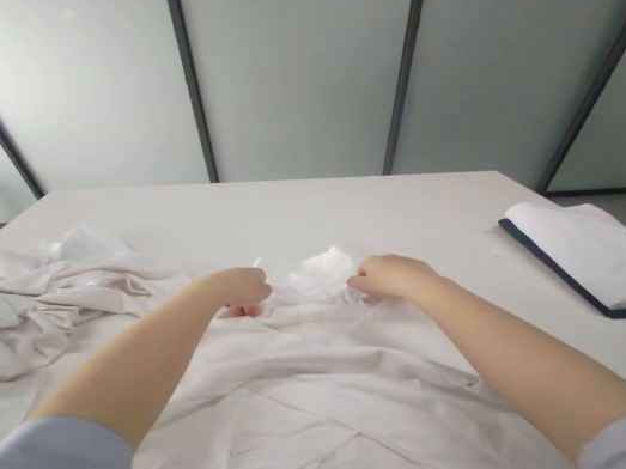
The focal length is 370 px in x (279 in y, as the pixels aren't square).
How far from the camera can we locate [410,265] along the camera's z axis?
45.3 cm

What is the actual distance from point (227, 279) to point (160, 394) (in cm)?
16.4

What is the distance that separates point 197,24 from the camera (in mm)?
1708

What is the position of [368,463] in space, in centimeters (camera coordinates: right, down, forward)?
(5.0, 26.9, 30.3)

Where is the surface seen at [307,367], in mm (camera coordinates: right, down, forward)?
(-6, 194, 387)

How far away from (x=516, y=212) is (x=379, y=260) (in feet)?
1.329

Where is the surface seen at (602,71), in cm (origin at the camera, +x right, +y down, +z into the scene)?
(140.1, -103.3, 203.6)

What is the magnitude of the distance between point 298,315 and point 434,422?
217 millimetres

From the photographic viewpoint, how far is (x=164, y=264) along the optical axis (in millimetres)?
605

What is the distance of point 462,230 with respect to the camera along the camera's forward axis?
0.753 m

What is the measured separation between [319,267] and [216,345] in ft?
0.736

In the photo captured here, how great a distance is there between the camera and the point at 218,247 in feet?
2.240

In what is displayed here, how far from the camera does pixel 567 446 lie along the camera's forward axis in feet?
0.852

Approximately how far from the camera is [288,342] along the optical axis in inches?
17.69

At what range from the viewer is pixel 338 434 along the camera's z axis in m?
0.325

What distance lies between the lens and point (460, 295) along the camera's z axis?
1.223 ft
